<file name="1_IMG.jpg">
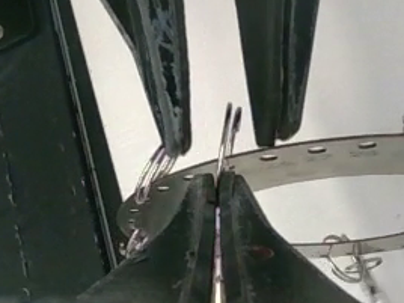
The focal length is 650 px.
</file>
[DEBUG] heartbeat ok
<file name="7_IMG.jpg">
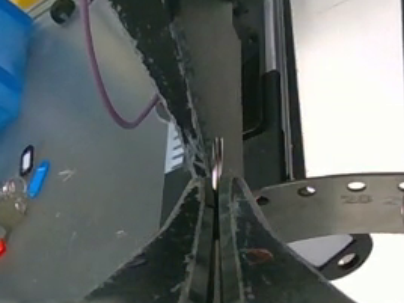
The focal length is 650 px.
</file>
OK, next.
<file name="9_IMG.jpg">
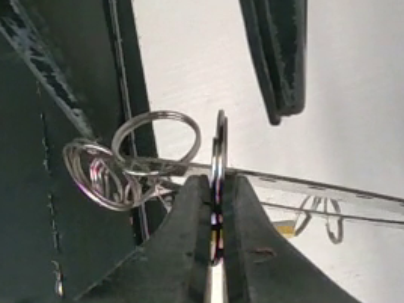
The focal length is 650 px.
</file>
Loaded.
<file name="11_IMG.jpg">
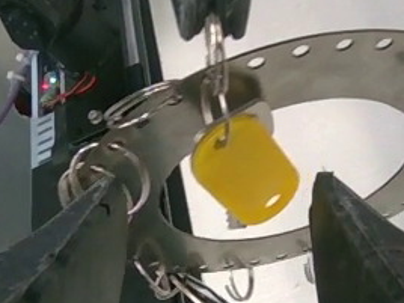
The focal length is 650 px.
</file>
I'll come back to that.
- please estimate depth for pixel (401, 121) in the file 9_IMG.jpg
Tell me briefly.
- Around 39.2cm.
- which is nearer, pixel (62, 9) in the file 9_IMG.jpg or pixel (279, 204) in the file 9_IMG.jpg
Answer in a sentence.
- It's pixel (62, 9) in the file 9_IMG.jpg.
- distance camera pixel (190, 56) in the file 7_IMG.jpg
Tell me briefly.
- Maybe 16.7cm.
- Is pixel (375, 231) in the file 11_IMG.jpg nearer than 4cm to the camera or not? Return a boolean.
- false
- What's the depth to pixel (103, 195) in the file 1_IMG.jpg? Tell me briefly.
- Close to 48.5cm.
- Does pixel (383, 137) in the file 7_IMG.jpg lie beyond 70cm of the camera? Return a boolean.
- false
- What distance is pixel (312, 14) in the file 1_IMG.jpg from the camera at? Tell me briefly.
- Approximately 14.0cm.
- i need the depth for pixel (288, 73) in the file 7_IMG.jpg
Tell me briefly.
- Close to 58.3cm.
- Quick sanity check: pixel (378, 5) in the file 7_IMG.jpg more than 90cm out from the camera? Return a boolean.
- false
